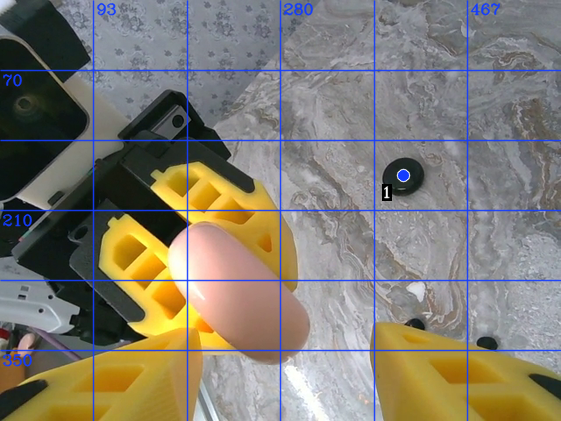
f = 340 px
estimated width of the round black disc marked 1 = 1.9 in
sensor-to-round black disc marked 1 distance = 16.0 in
